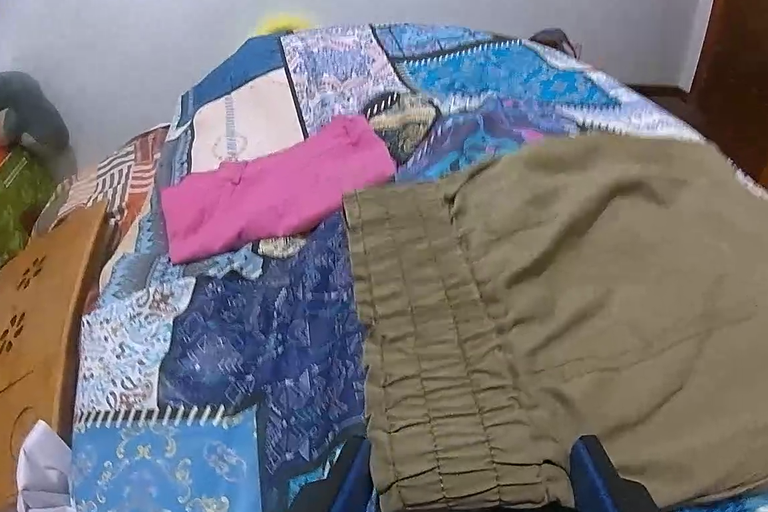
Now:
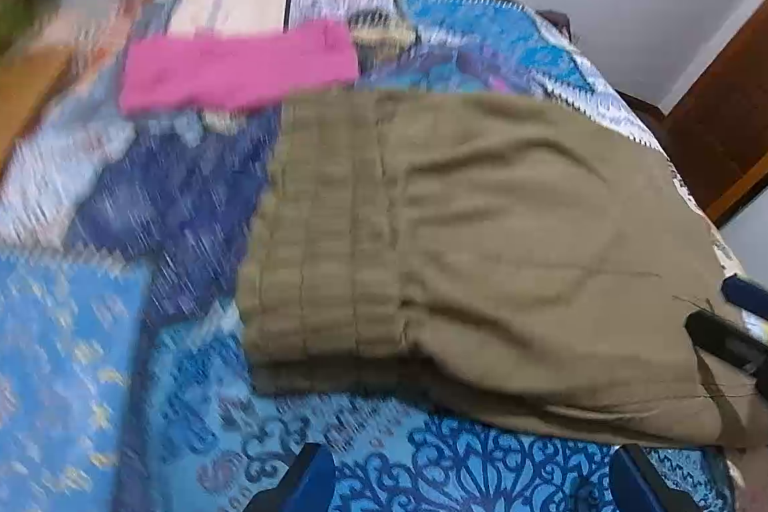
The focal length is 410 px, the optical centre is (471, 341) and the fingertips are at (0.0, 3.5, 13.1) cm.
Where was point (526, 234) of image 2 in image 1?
[633, 311]
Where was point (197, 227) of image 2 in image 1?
[290, 368]
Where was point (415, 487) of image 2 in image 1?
out of view
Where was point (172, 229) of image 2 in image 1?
[266, 372]
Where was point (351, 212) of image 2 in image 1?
[458, 345]
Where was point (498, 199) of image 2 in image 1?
[598, 274]
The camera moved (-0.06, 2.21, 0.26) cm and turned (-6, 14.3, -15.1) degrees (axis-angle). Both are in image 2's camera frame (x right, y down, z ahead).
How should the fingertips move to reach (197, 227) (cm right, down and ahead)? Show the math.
In image 1: (290, 368)
Lens distortion: too large to triangulate
Depth by eye ≈ 18.0 cm
Right of the camera ≈ -15.0 cm
Down from the camera ≈ -6.2 cm
From the fingertips = (right, down, depth) - fingertips = (-15.0, -6.2, 18.0) - (0.0, 3.5, 13.1) = (-15.0, -9.7, 4.9) cm
If I closed now, would that point be between the fingertips? no
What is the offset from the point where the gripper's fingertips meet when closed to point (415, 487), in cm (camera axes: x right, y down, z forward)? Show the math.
In image 1: out of view, so can't triangulate
Depth by eye ≈ 11.2 cm
Right of the camera ≈ -1.6 cm
Down from the camera ≈ 4.2 cm
From the fingertips = (right, down, depth) - fingertips = (-1.6, 4.2, 11.2) - (0.0, 3.5, 13.1) = (-1.6, 0.7, -1.9) cm
If I closed now, would that point be between the fingertips? yes
